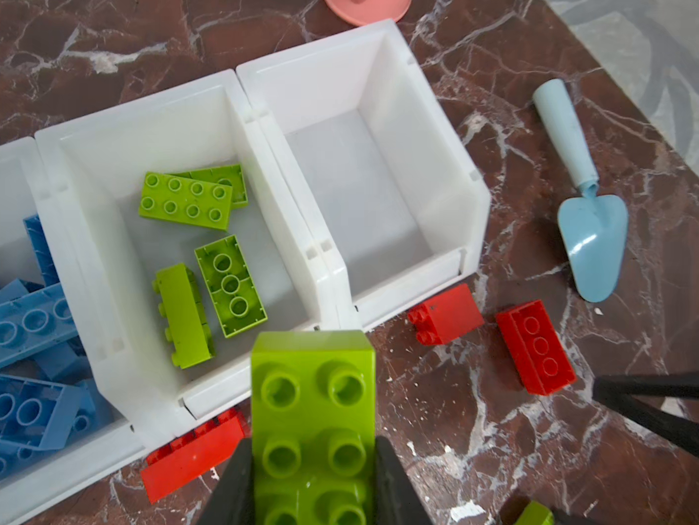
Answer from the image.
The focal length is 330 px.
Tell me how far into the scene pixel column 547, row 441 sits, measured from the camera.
about 0.287 m
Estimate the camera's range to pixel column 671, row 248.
about 0.360 m
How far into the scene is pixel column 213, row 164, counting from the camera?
about 0.267 m
